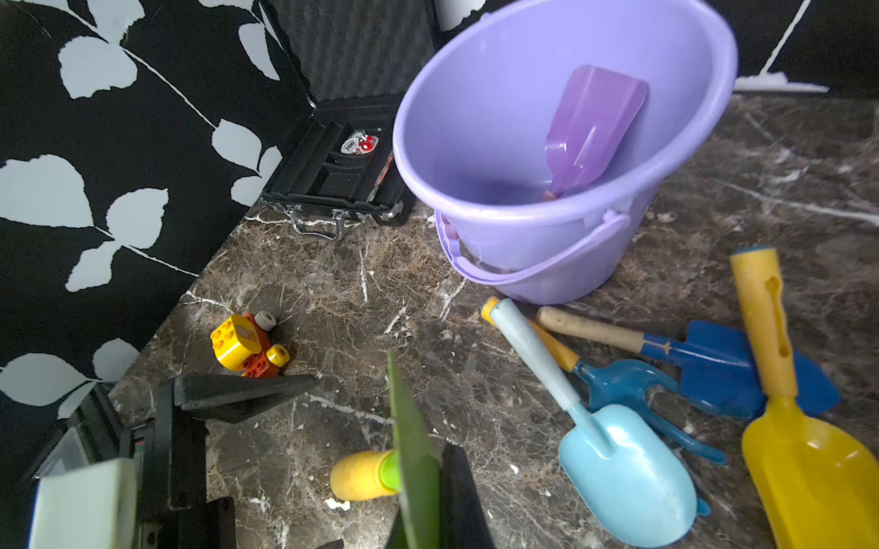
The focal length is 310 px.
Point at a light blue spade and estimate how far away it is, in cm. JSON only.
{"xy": [630, 479], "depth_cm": 23.9}
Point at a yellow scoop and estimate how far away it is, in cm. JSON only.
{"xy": [785, 444], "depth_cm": 21.5}
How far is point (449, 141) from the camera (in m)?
0.295
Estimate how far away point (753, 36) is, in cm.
33.3
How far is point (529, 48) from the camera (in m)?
0.271
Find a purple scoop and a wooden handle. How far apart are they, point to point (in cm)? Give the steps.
Purple scoop: at (602, 98), depth: about 26.0 cm
Wooden handle: at (563, 323), depth: about 29.2 cm
Gap across the image: about 18.3 cm
Depth gap = 29.2 - 26.0 = 3.2 cm
Total distance = sqrt(gap across the image^2 + depth gap^2) = sqrt(18.3^2 + 3.2^2) = 18.6 cm
